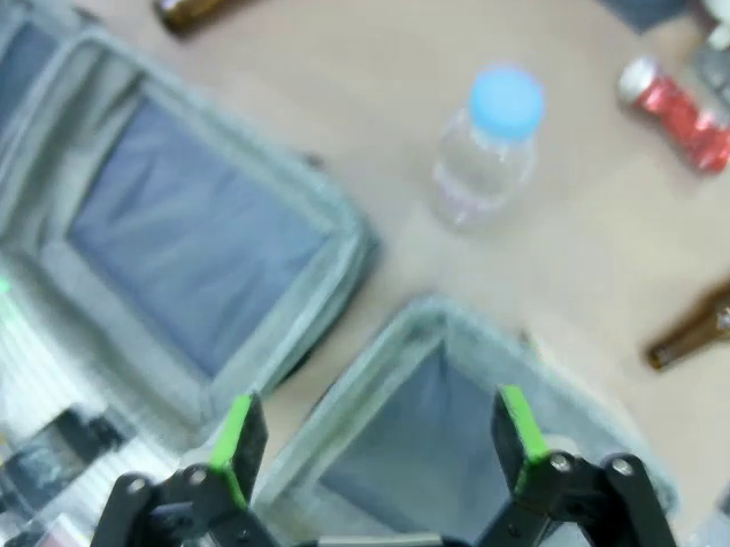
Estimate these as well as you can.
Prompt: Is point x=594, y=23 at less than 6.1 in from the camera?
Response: Nope

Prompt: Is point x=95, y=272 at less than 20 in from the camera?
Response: Yep

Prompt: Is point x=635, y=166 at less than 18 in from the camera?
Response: Yep

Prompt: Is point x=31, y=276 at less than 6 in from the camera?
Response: Nope

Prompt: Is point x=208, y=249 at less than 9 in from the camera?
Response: Nope

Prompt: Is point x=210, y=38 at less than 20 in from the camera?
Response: Yep

